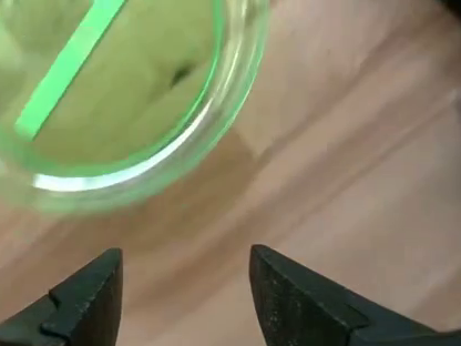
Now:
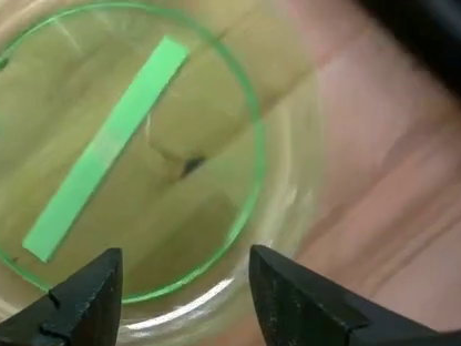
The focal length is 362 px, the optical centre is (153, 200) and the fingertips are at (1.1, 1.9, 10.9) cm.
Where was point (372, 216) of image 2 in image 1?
[347, 120]
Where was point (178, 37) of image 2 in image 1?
out of view
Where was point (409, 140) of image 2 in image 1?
[387, 45]
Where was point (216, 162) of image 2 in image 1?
[201, 71]
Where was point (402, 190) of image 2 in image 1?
[378, 94]
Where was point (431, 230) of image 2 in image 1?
[407, 130]
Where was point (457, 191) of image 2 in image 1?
[434, 93]
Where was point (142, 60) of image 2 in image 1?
out of view
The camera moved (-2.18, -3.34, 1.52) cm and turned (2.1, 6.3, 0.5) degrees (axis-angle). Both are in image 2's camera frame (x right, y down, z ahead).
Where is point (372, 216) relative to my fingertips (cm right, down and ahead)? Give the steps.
Same point in image 1: (347, 120)
Lens distortion: small
Without the rotation = (347, 120) rotated by (-2.1, -6.3, -0.5) degrees = (297, 136)
Disparity in y = 136 - 216 = -80 px
Pixels from centre = 136 - 200 = -64 px
Depth = (focal length * move down - pixels from centre * move ahead) / disparity = (362 * (-3.34) - (-64) * 1.52) / (-80) = (-1209.08 - (-97.28)) / (-80) = -1111.8 / (-80) = 13.9 cm
Right of the camera = (x - centre x) * depth / focal length = (372 - 153) * 13.9 / 362 = 8.4 cm
Down from the camera = (y - centre y) * depth / focal length = (216 - 200) * 13.9 / 362 = 0.6 cm
From the fingertips = (right, down, depth) - fingertips = (8.4, 0.6, 13.9) - (1.1, 1.9, 10.9) = (7.3, -1.3, 3.0) cm
Would the fingertips close on that exact spot? no
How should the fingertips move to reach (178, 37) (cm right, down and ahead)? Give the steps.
Same point in image 1: out of view, so can't triangulate
Depth: about 14.7 cm
Right of the camera = (x - centre x) * depth / focal length = (178 - 153) * 14.7 / 362 = 1.0 cm
Down from the camera = (y - centre y) * depth / focal length = (37 - 200) * 14.7 / 362 = -6.6 cm
From the fingertips = (right, down, depth) - fingertips = (1.0, -6.6, 14.7) - (1.1, 1.9, 10.9) = (-0.1, -8.5, 3.8) cm
Would the fingertips close on that exact spot? no
